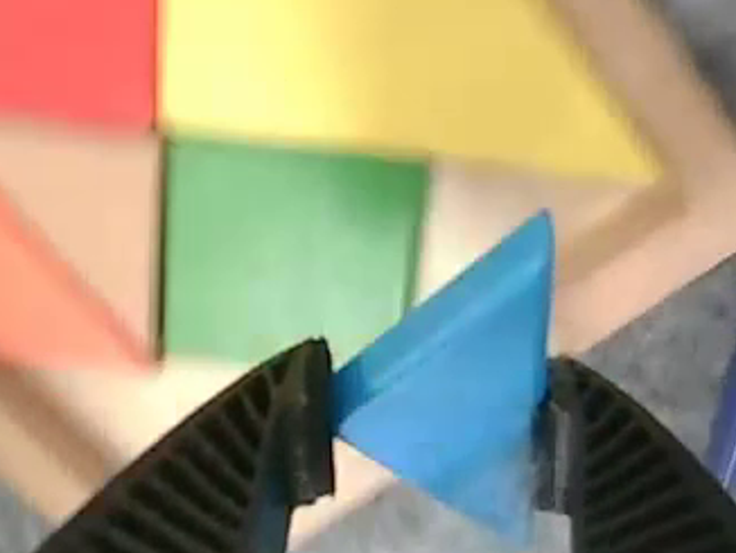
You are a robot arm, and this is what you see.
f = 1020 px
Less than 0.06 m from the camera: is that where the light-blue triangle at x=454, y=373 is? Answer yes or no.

no

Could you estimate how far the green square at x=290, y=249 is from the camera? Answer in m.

0.152

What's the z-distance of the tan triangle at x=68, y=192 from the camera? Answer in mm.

155

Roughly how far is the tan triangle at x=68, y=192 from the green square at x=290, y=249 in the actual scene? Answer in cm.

3.4

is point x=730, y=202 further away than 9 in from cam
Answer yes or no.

no

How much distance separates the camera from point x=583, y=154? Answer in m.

0.138

